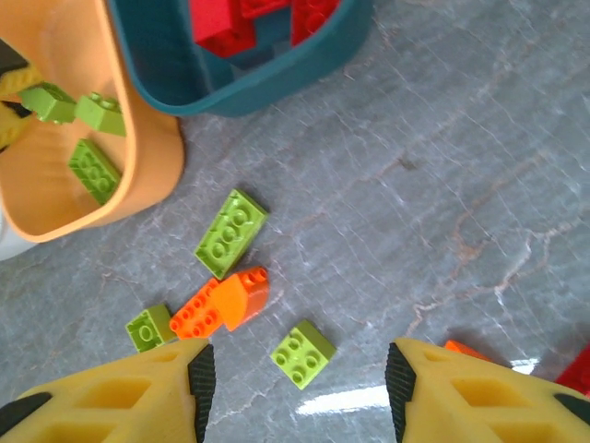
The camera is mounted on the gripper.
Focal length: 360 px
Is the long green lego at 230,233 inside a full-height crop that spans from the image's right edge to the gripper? No
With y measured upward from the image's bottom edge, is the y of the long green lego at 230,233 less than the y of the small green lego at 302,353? No
